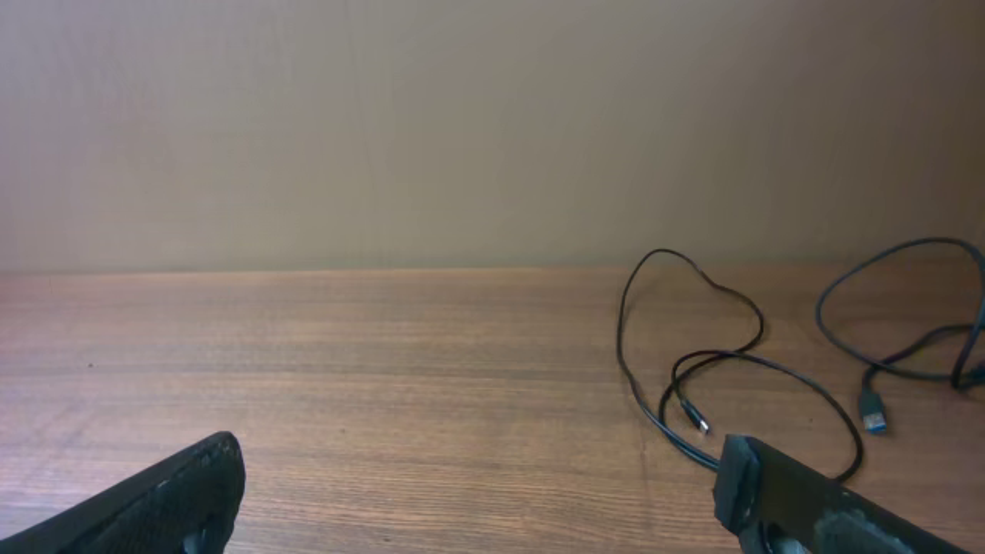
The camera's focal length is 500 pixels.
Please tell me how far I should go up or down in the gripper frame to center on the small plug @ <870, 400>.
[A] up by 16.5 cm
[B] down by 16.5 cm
B
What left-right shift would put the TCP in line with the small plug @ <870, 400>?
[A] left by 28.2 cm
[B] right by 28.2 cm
B
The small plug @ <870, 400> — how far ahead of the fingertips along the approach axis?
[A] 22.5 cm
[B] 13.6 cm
A
